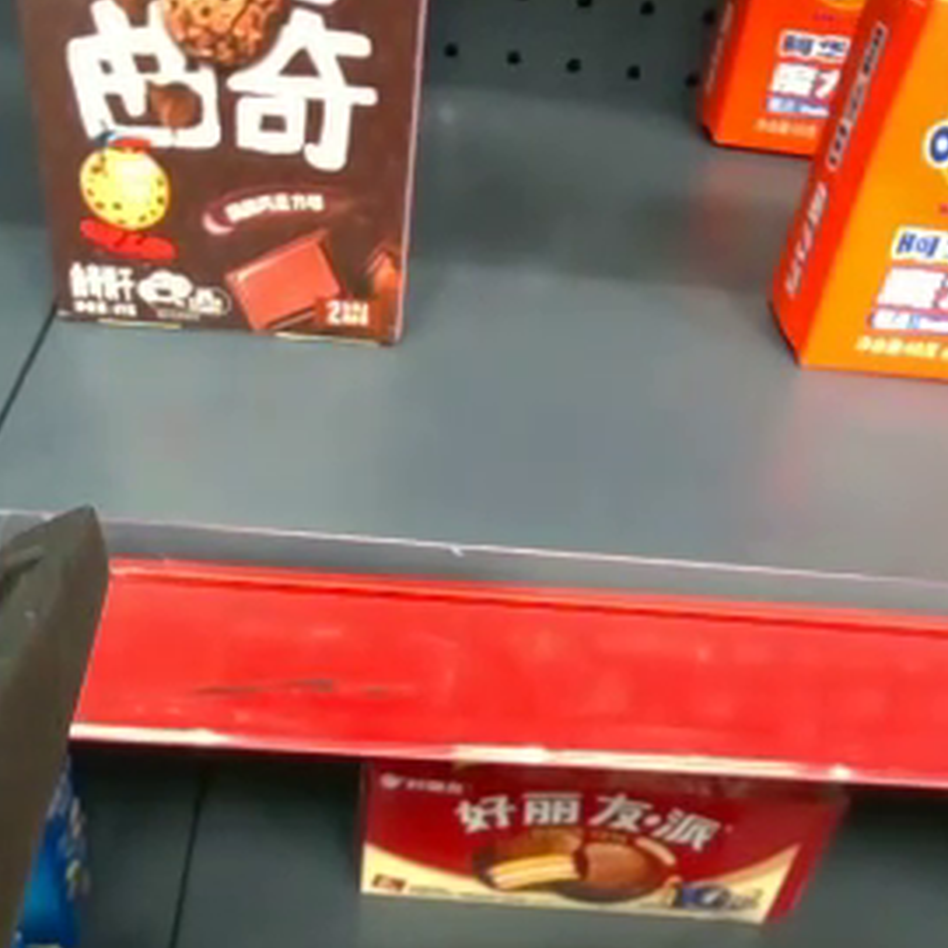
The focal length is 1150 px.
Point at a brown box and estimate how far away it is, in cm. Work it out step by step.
Pixel: (218, 64)
Edge pixels: (40, 150), (411, 150)
Size in pixels = 411 - 40 = 371 px
Actual size ≈ 9.0 cm
Depth = focal length · actual size / size in pixels = 1150 · 9.0 / 371 = 27.9 cm
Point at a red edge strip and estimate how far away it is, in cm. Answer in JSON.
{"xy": [267, 659], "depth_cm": 25.3}
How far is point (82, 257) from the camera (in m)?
0.294
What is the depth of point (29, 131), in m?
0.387
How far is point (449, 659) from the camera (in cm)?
25.6
